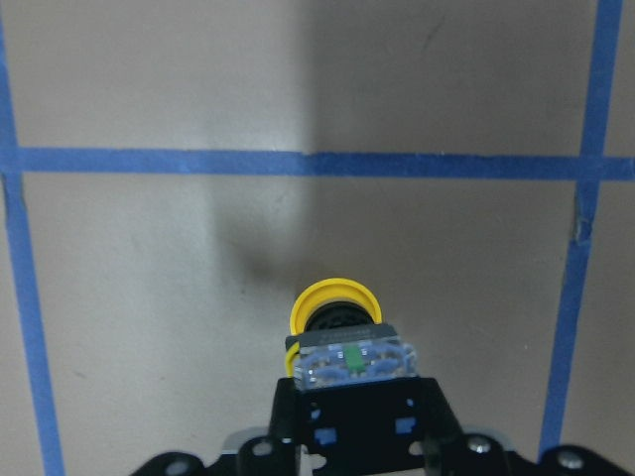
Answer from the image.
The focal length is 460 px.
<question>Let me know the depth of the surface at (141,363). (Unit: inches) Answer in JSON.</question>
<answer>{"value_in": 8.3}</answer>
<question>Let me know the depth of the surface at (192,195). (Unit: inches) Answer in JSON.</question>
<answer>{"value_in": 7.6}</answer>
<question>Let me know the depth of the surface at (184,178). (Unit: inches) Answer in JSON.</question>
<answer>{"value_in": 7.6}</answer>
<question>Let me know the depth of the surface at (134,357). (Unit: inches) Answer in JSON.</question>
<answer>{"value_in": 8.3}</answer>
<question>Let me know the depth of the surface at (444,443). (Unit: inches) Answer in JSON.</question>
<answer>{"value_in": 4.6}</answer>
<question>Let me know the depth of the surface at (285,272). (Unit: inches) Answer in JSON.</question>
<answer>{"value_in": 8.0}</answer>
